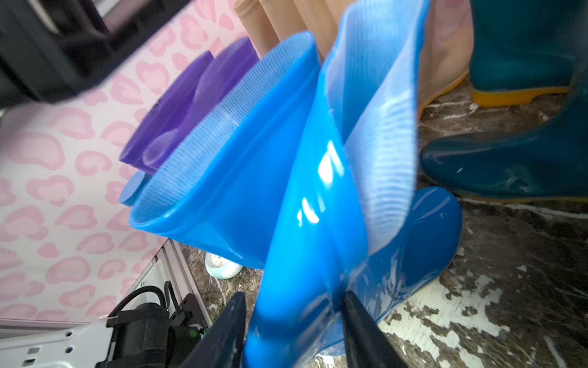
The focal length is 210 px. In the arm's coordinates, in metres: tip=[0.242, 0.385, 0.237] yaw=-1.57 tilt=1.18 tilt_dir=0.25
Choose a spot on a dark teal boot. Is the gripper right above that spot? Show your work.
Dark teal boot: pixel (521, 63)
Where the gripper would land: (292, 302)
Gap right in the picture ~ 0.245 m
Gap up in the picture ~ 0.263 m
Picture right, in the arm's axes = (cos(yaw), sin(yaw)) = (cos(-1.57), sin(-1.57)) = (0.001, -1.000)
Picture up, in the arm's axes = (-sin(yaw), cos(yaw)) = (1.000, 0.001)
Move = gap right * picture right + gap up * picture up = 0.245 * (0.001, -1.000) + 0.263 * (1.000, 0.001) = (0.263, -0.245) m
Target = tip + move = (0.242, 0.385) + (0.263, -0.245) = (0.505, 0.140) m
Distance to move = sqrt(0.263**2 + (-0.245)**2) = 0.359 m
Lined up (within 0.02 m)? 0.359 >= 0.02, so no
